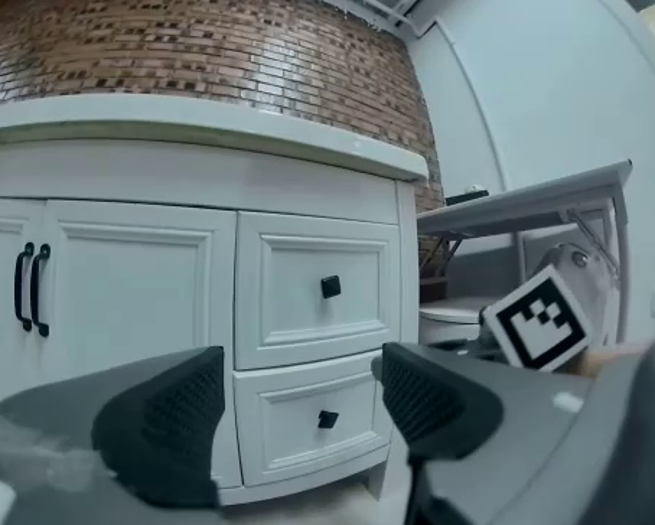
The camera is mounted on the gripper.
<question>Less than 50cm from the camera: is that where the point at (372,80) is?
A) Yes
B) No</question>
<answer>B)</answer>
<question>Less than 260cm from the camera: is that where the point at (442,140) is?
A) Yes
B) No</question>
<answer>A)</answer>
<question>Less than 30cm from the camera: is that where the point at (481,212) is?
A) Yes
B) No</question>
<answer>B)</answer>
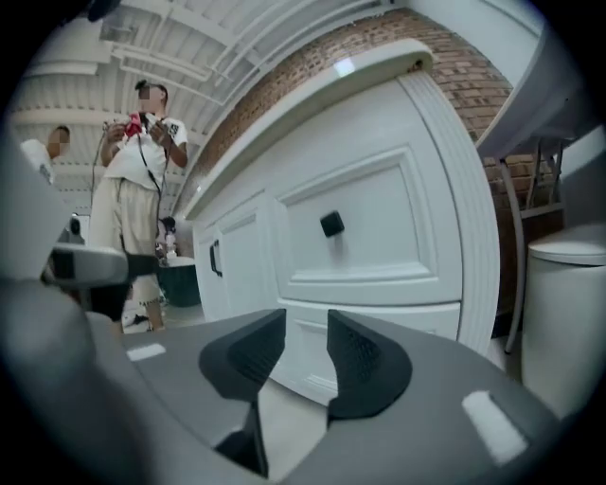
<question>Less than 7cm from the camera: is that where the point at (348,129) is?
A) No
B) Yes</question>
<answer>A)</answer>
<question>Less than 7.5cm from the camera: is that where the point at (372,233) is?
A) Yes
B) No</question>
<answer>B)</answer>
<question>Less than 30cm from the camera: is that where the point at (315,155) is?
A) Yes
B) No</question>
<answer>A)</answer>
